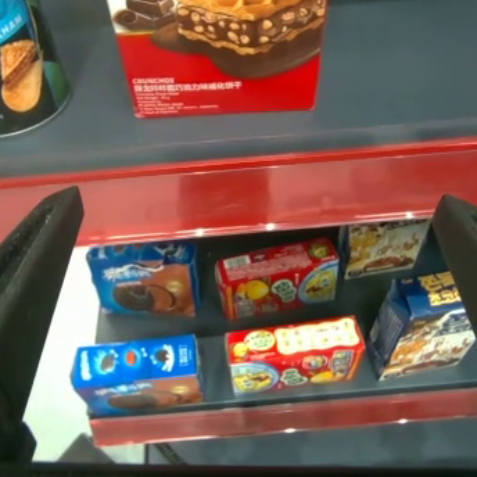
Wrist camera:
**The red pack at (279, 278) or the orange box at (294, 354): which one is nearer the camera?**
the orange box

**In the real world, how long is the orange box at (294, 354)? Measure in millimeters.**
approx. 144 mm

**Need depth of the wafer box at (217, 33) from the camera. Measure in millimeters.**
approx. 206 mm

**What's the end-to-end length of the red pack at (279, 278)? Measure in millimeters.**
approx. 149 mm

